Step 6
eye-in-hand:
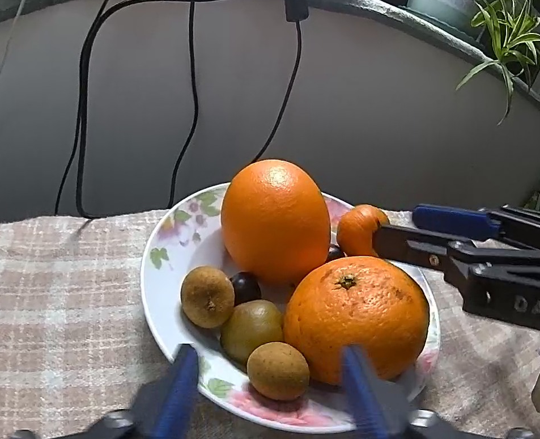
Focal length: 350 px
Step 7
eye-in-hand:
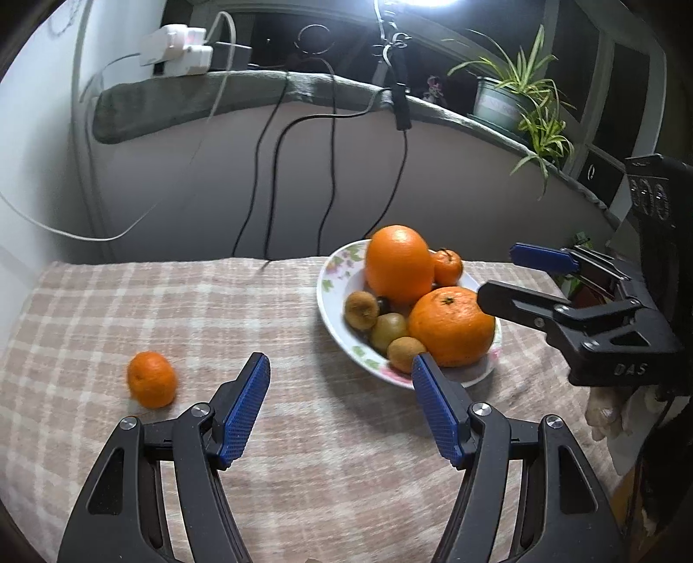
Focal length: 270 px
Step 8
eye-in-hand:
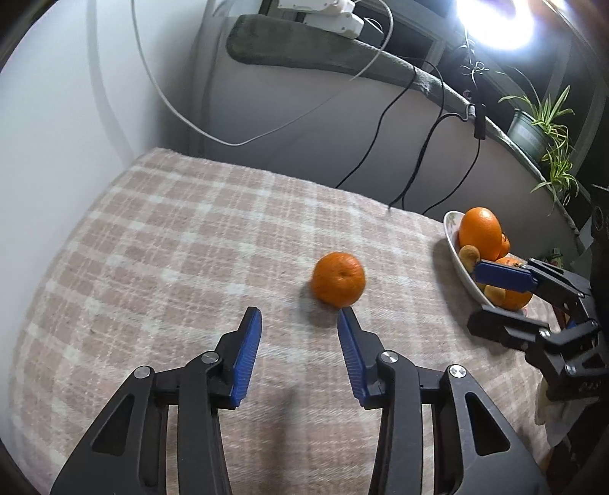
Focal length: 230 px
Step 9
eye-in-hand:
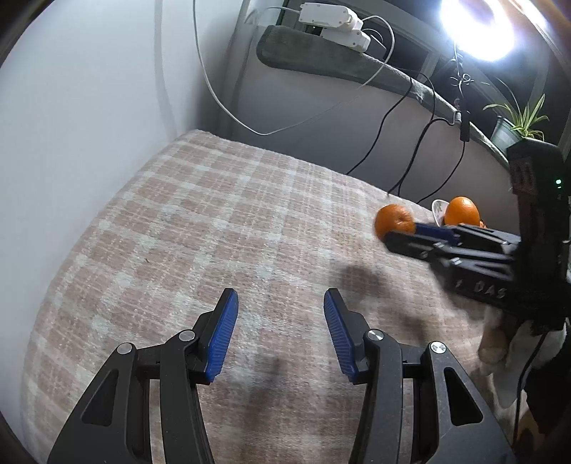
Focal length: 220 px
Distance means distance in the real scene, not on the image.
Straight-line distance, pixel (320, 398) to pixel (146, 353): ten centimetres.
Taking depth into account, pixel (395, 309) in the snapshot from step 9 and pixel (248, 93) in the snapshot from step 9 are forty-two centimetres apart.
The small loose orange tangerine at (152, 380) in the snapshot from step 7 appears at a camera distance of thirteen centimetres.
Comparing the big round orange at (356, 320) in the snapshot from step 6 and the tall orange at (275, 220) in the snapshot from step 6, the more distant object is the tall orange.
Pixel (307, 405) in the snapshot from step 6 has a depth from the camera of fourteen centimetres.
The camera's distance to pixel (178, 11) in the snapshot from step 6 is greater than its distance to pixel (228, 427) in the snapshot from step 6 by thirteen centimetres.
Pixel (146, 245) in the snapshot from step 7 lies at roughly thirty-five centimetres from the camera.
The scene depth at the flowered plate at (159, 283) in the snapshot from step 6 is seventeen centimetres.
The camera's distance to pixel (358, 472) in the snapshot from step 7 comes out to fourteen centimetres.
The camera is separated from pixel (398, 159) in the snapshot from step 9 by forty centimetres.
